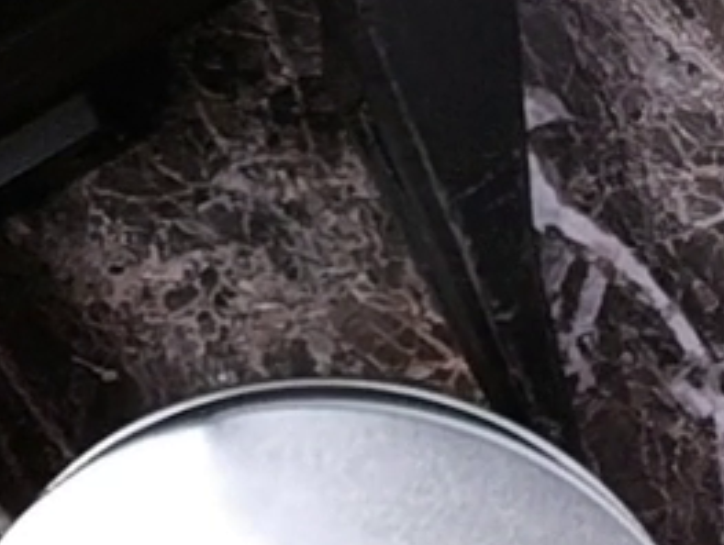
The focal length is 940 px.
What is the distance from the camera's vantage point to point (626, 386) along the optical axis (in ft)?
0.500

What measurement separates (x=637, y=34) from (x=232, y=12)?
0.235ft

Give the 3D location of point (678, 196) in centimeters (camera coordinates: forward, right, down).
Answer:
(15.6, 5.4, -1.3)

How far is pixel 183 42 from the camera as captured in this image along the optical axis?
160mm

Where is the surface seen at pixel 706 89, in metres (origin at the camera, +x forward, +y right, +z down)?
(0.158, 0.061, -0.032)

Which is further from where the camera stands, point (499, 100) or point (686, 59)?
point (686, 59)

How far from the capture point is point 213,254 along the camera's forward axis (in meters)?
0.155

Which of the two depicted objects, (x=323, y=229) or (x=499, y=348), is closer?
(x=499, y=348)

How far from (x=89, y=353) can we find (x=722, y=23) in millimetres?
126

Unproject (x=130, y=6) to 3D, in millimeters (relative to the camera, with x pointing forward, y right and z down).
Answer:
(94, -24, -28)

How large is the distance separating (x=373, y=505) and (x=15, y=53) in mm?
56

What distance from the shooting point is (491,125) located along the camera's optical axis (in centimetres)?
9.9

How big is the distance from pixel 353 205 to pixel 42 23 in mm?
77

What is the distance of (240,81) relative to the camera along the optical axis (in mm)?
159

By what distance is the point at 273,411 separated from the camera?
85 mm

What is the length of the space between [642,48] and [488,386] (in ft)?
0.254

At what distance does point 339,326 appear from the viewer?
0.505 ft

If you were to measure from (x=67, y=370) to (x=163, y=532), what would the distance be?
7.6 centimetres

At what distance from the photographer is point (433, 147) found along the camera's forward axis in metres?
0.098

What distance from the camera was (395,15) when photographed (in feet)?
0.302
